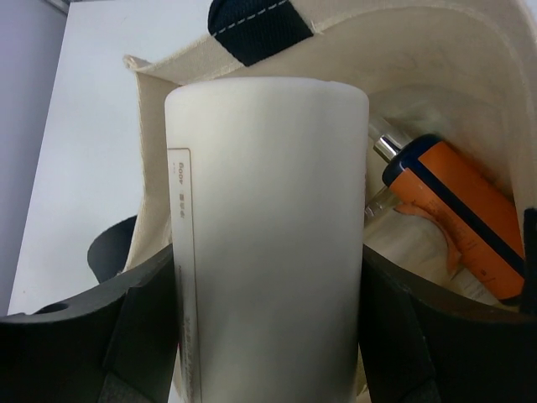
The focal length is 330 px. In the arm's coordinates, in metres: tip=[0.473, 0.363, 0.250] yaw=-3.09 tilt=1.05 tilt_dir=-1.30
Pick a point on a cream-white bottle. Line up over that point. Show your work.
Cream-white bottle: pixel (268, 193)
Spot straight below the gripper: (267, 247)
Error right in the image ~ 0.027 m
Error up in the image ~ 0.014 m
Image right, in the arm's axes = (cos(yaw), sin(yaw)) = (cos(-3.09), sin(-3.09)) = (-0.999, -0.052)
Image up, in the arm's axes = (-sin(yaw), cos(yaw)) = (0.052, -0.999)
Move = error right * image right + error up * image up = 0.027 * (-0.999, -0.052) + 0.014 * (0.052, -0.999) = (-0.026, -0.015) m
Target = tip + move = (0.473, 0.363) + (-0.026, -0.015) = (0.447, 0.348) m
Distance to move = sqrt((-0.026)**2 + (-0.015)**2) = 0.030 m
Lined up to begin with (within 0.02 m)? 0.030 >= 0.02, so no
